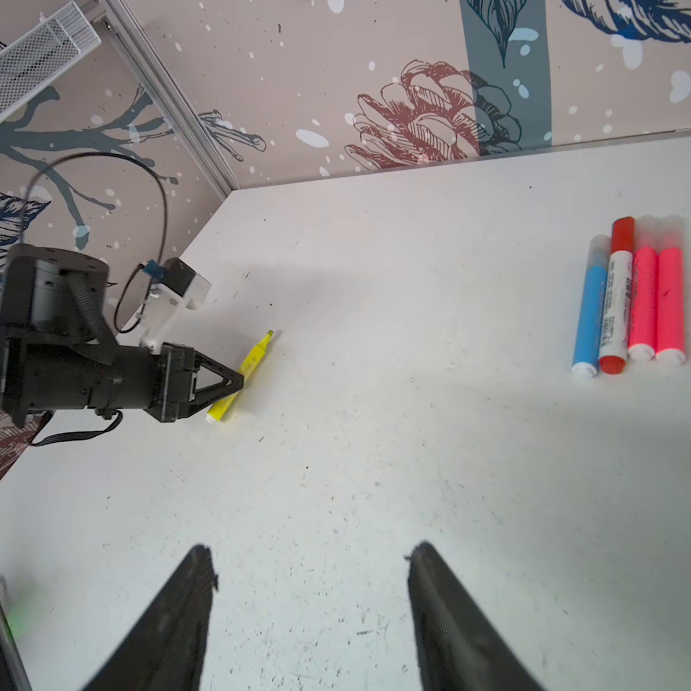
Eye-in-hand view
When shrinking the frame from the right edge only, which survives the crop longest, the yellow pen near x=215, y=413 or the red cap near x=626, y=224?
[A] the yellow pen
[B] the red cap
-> [A] the yellow pen
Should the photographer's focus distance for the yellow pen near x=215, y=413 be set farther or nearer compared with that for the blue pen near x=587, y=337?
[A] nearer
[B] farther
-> [B] farther
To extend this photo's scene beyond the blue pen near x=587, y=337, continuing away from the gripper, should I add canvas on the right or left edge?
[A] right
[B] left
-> [A] right
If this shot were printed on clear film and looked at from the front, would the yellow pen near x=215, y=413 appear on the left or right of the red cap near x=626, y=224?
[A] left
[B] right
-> [A] left
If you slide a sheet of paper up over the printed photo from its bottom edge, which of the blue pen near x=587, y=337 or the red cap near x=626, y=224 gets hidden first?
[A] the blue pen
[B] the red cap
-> [A] the blue pen
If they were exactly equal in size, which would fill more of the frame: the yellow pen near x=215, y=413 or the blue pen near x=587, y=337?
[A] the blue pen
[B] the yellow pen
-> [A] the blue pen
